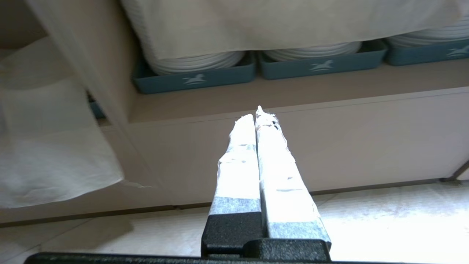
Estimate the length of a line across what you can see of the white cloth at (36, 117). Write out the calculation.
Physical size ≈ 35.1 cm
Opposite edges: (15, 53), (64, 199)
Size in pixels = √((64 − 15)² + (199 − 53)²) = 154 px
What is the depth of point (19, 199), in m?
0.512
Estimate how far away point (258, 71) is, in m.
0.515
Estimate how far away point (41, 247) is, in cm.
70.7
